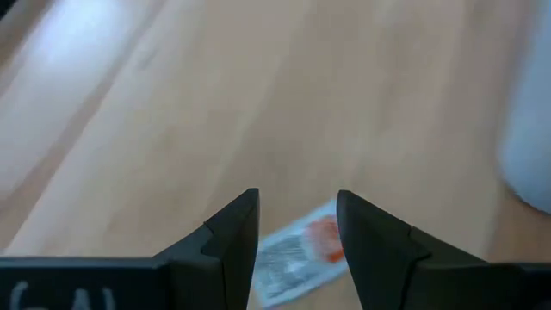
Teleop check: in the wrist view, should I jog up or down to line up with the small white packet seen at (301,262), and how far?
A) 0.043 metres down B) 0.043 metres up
A
How far is the small white packet seen at (301,262) beyond where the jaws currently end, along the gripper axis?
0.018 metres
